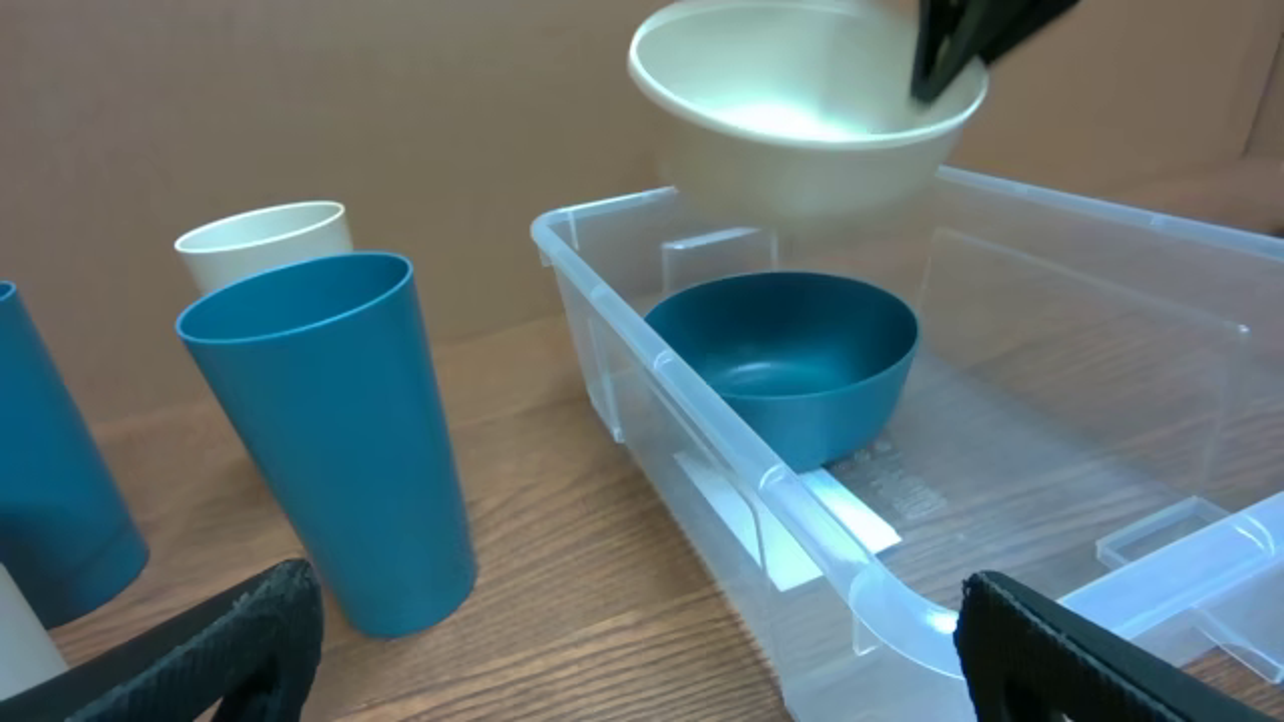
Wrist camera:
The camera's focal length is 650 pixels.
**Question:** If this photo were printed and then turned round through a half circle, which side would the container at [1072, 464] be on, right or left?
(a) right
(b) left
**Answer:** b

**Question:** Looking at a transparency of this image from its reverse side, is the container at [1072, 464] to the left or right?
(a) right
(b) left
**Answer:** b

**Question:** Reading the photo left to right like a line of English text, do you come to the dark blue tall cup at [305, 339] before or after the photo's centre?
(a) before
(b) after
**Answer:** a

